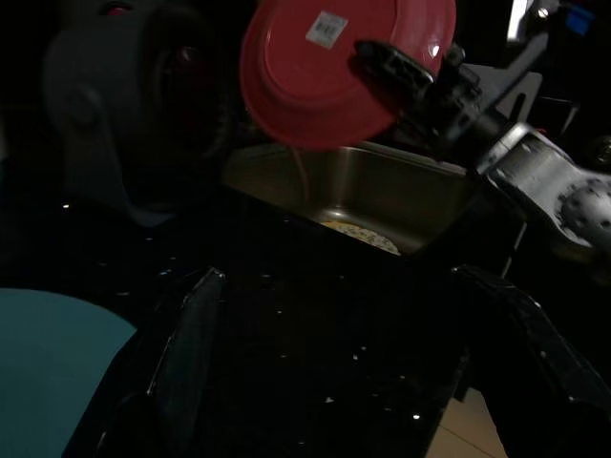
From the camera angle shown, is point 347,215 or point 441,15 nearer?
point 441,15

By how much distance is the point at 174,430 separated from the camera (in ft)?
0.229

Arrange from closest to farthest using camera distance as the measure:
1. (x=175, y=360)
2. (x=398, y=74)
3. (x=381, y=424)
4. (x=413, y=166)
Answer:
(x=175, y=360)
(x=381, y=424)
(x=398, y=74)
(x=413, y=166)

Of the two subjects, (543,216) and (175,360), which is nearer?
(175,360)

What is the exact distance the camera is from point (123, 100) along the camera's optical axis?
0.302 m

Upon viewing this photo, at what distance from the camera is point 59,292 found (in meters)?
0.244

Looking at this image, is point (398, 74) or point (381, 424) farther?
point (398, 74)

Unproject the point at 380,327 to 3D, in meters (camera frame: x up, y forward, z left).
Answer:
(-0.068, 0.256, -0.047)

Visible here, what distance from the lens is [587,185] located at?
0.239m

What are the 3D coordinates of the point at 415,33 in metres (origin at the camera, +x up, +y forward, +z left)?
(0.140, 0.283, -0.078)

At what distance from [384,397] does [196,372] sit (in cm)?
15.3

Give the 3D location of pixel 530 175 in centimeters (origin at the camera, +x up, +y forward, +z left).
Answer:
(3.2, 24.9, -14.2)

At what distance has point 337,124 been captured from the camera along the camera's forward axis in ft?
1.032

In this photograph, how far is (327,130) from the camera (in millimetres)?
321

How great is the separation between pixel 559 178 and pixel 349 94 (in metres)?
0.158

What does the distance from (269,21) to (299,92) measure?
7.8 cm

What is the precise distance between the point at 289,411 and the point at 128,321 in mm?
111

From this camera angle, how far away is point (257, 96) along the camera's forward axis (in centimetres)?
35.8

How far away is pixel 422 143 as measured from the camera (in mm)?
282

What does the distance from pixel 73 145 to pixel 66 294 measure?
148 millimetres

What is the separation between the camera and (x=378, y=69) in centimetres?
29.0

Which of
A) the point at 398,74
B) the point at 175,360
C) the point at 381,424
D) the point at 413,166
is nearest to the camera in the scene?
the point at 175,360

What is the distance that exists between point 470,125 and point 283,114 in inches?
6.18
